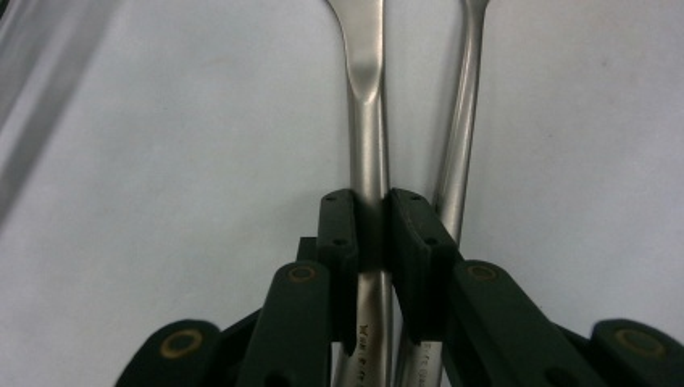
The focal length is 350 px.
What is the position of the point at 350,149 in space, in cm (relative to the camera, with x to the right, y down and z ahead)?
(0.3, -1.3, 10.1)

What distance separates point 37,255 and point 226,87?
0.260ft

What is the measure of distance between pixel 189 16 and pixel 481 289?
105 millimetres

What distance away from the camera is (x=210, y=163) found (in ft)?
0.349

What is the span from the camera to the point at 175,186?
107mm

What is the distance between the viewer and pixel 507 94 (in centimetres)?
10.5

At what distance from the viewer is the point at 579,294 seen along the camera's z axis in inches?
4.43

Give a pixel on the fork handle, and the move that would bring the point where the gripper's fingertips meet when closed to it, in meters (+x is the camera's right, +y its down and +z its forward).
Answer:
(462, 162), offset (0.027, -0.017, -0.007)

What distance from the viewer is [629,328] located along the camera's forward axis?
54 millimetres

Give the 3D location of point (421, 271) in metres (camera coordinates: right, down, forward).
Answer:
(0.016, 0.016, 0.071)

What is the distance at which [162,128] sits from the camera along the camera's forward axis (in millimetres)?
105

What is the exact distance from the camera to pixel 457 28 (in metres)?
0.103

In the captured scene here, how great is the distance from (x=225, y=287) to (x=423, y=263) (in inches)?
2.70

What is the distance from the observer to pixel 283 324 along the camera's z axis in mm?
54
